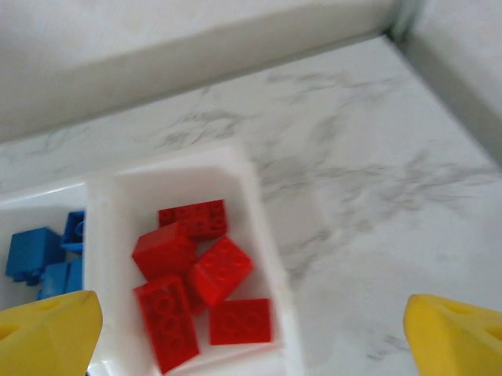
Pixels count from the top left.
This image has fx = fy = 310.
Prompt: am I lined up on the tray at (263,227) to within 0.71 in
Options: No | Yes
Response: No

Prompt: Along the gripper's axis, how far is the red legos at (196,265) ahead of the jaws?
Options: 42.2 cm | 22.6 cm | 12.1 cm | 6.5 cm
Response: 12.1 cm

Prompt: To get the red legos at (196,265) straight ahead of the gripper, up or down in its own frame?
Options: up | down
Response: down

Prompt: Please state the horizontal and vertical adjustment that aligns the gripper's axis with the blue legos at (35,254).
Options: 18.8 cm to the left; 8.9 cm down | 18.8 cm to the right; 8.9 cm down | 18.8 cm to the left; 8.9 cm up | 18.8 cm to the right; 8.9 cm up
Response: 18.8 cm to the left; 8.9 cm down

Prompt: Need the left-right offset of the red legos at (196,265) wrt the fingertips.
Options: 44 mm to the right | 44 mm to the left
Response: 44 mm to the left

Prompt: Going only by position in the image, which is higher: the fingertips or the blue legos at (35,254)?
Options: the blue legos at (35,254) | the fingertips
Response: the blue legos at (35,254)

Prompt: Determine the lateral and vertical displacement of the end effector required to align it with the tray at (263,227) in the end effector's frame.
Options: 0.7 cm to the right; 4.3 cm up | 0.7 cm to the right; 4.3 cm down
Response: 0.7 cm to the right; 4.3 cm down

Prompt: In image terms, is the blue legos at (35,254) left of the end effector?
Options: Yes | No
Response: Yes

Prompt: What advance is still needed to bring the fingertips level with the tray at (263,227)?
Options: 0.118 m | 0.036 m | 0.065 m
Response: 0.118 m

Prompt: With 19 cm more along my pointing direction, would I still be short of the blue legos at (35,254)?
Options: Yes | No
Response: No

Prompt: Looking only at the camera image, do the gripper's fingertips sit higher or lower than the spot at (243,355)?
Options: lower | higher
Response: higher

